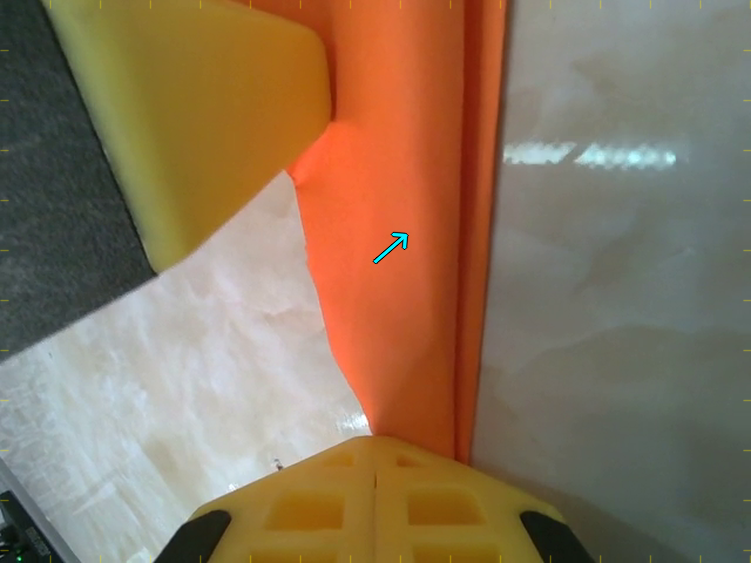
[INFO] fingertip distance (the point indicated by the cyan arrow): 4.8 centimeters
